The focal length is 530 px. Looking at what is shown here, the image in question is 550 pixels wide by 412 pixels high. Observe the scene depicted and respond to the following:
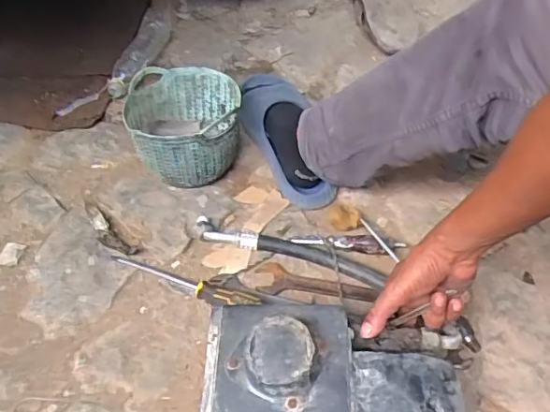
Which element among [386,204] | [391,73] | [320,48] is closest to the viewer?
[391,73]

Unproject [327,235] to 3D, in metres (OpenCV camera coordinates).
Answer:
(0.083, 0.046, 0.828)

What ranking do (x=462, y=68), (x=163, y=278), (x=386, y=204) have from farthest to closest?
1. (x=386, y=204)
2. (x=163, y=278)
3. (x=462, y=68)

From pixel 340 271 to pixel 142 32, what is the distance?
26.40 inches

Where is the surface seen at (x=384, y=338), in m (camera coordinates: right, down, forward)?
(0.118, 0.142, 0.569)

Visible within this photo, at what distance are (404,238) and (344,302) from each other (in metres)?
0.15

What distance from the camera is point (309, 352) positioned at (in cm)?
49.0

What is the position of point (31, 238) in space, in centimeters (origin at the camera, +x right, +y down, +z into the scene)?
(-37.8, 5.0, 82.2)

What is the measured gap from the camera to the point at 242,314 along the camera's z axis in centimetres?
55.4

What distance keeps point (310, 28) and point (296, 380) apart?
2.768 ft

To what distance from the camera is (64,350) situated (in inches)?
28.09

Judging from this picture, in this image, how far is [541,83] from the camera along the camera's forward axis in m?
0.47

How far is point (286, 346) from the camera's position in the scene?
489mm

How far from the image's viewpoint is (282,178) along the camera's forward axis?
862mm

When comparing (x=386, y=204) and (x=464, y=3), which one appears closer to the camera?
(x=386, y=204)

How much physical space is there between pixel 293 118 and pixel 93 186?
1.155 feet

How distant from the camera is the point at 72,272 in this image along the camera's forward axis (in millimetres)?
768

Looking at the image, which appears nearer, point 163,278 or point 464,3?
point 163,278

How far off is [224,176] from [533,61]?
21.12 inches

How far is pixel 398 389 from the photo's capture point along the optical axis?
518 mm

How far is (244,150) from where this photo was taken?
93.4 cm

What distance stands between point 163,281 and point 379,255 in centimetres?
32.2

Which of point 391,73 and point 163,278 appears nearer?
point 391,73
